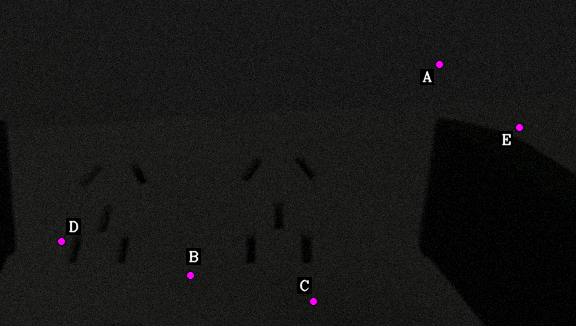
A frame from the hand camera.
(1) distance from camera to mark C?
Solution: About 13.8 centimetres.
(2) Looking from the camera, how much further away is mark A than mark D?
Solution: About 6.2 centimetres.
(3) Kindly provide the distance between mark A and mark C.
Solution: About 10.7 centimetres.
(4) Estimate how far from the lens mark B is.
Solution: About 14.4 centimetres.
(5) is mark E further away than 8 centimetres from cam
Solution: Yes.
